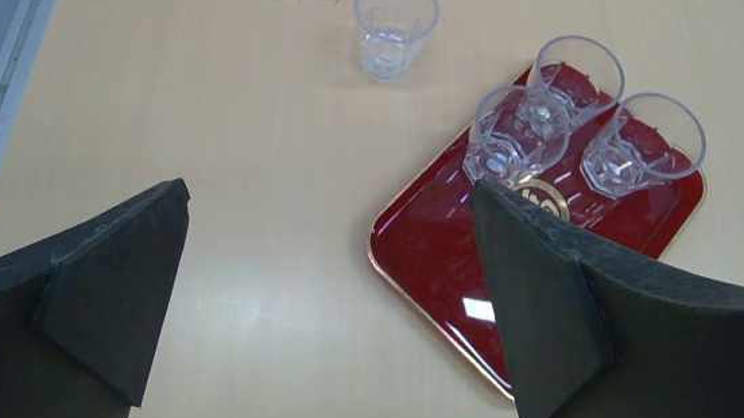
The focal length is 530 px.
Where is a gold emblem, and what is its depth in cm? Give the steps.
Location: (539, 186)
Edges: (521, 182), (568, 208)
Size in the image = √((568 − 521)² + (208 − 182)²) = 54 px
True size ≈ 4.0 cm
Depth = focal length × true size ÷ size in the image = 530 × 4.0 ÷ 54 = 39.3 cm
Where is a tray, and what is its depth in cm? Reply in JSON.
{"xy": [422, 247], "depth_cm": 38.3}
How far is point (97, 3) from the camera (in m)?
0.464
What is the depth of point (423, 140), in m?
0.423
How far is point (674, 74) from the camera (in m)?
0.463
